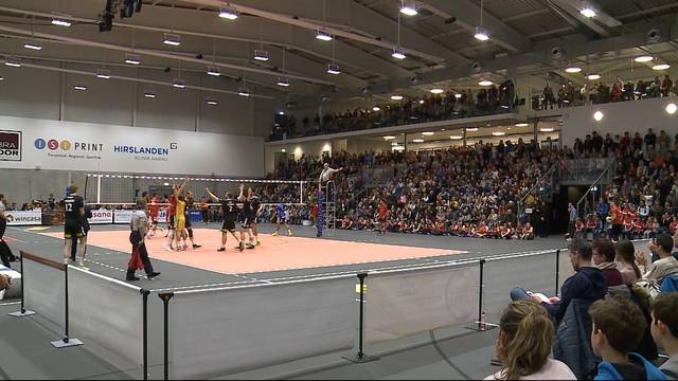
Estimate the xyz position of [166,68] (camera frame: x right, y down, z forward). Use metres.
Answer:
(-12.13, -8.62, 39.44)

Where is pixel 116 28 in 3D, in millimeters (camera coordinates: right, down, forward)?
(-12298, -8968, 30859)

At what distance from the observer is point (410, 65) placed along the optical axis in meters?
36.4

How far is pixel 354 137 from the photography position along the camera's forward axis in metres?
41.9

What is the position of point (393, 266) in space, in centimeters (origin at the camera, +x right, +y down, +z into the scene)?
(141, 195, 1443)

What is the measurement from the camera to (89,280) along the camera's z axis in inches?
258

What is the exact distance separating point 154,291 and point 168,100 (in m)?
35.5

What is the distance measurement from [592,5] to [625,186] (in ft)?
25.9

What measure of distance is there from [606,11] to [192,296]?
25942 millimetres

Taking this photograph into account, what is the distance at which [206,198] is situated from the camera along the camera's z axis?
41719 millimetres

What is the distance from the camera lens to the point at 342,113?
45.1m

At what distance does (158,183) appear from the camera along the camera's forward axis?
41.1m

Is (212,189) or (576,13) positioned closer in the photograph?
(576,13)

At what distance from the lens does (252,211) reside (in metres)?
18.2

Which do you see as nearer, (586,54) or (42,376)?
(42,376)

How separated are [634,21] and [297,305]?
26.9 m

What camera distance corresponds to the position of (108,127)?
1577 inches

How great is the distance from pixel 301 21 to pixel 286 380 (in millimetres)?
20797

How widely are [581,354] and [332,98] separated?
39095 mm

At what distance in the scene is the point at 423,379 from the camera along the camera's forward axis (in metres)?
5.74

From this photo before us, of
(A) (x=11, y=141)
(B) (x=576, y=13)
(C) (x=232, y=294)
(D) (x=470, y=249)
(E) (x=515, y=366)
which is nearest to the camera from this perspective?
(E) (x=515, y=366)

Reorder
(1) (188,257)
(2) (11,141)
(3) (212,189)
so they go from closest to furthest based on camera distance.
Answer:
1. (1) (188,257)
2. (2) (11,141)
3. (3) (212,189)

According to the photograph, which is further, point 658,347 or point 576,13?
point 576,13
